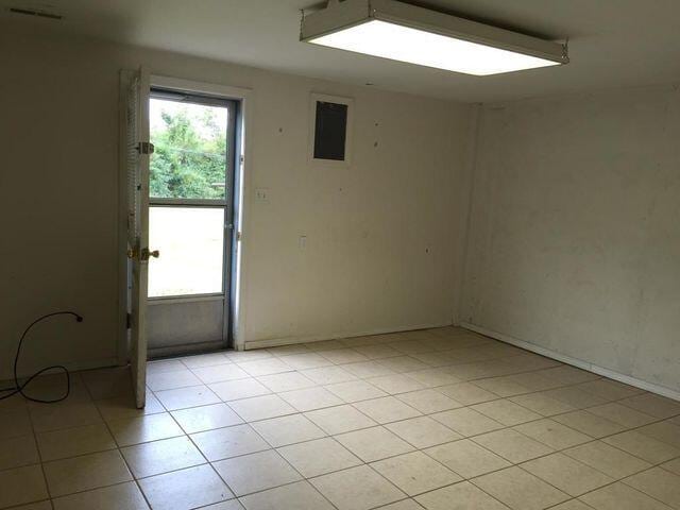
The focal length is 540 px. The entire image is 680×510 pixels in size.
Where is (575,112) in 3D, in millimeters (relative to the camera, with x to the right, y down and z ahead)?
(1999, -1214, 4570)

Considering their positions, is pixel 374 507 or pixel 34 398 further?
pixel 34 398

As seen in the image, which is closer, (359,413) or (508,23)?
(508,23)

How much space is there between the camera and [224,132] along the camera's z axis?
4.27 meters

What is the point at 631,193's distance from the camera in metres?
4.22

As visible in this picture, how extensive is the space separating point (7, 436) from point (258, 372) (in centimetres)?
164

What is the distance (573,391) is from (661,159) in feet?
6.12

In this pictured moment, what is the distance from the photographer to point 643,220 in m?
4.16

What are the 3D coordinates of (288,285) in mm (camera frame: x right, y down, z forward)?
(-443, 260, 4629)

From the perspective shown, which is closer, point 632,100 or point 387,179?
point 632,100

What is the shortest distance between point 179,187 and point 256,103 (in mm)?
895

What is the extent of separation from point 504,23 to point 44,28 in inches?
105

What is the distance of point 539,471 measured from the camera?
9.47ft

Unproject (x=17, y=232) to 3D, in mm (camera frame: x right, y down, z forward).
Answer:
(-2086, -148, 3480)

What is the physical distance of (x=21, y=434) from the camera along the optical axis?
9.48ft

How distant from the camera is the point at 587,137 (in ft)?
14.8

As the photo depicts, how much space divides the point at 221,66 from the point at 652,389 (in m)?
4.11

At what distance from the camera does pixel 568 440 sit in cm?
328

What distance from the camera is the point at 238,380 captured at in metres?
3.84

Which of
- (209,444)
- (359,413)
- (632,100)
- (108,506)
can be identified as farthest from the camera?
(632,100)

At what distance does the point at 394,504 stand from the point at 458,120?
13.0ft

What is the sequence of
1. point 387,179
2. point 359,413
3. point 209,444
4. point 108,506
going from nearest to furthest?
point 108,506
point 209,444
point 359,413
point 387,179

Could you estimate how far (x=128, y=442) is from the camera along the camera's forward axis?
2.89 metres
